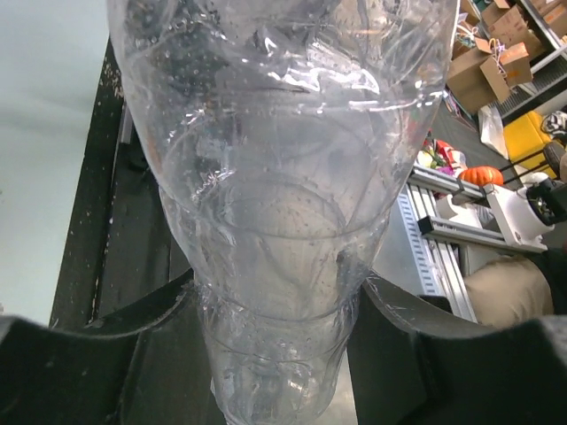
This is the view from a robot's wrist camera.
<question>What's the depth to pixel <337, 343>, in m?</question>
<answer>0.113 m</answer>
<question>How distant is pixel <80, 251> from pixel <209, 324>, in m?</question>
<answer>0.274 m</answer>
<question>What's the camera depth reading for pixel <498, 161>, in m?</question>
<answer>2.961 m</answer>
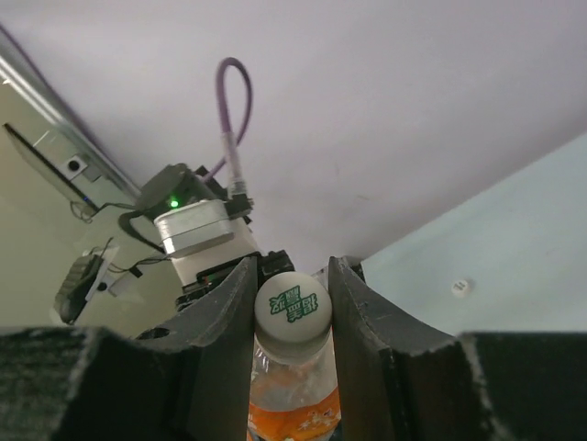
<question>What's the depth to pixel <202, 239>, in m?</question>
<answer>0.225 m</answer>
<question>How distant is pixel <528, 86> from pixel <474, 319>, in m?</question>
<answer>0.513 m</answer>
<question>What's the camera depth reading for pixel <474, 319>, in m?</question>
<answer>0.565 m</answer>
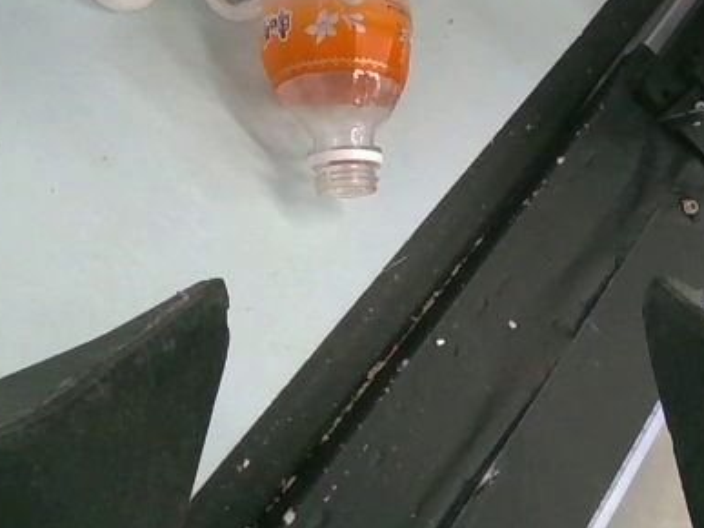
<question>What's the depth to pixel <355, 363>, in m?</question>
<answer>0.319 m</answer>
<question>How distant is pixel <271, 517> from pixel <537, 161>, in m?</question>
<answer>0.211 m</answer>
<question>What's the camera depth reading for pixel <537, 161>, in m?</question>
<answer>0.361 m</answer>
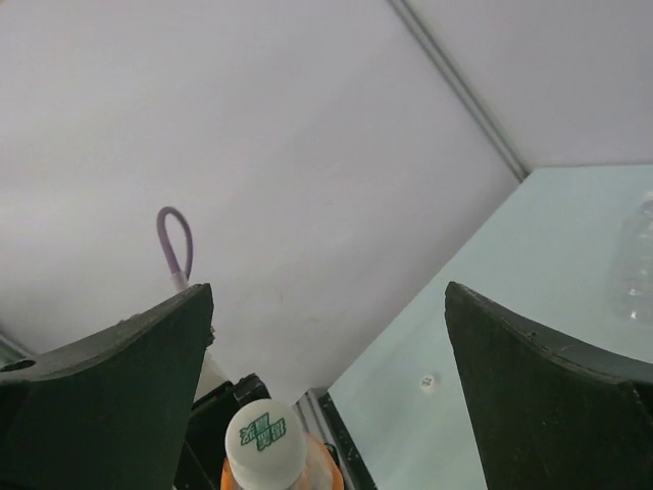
<question>What's the depth to pixel <337, 224>, in m?</question>
<answer>0.889 m</answer>
<question>How distant is pixel <536, 142> from pixel <411, 90>, in m?</question>
<answer>0.296 m</answer>
<question>What's the camera depth reading for pixel <36, 40>, in m?</question>
<answer>0.695 m</answer>
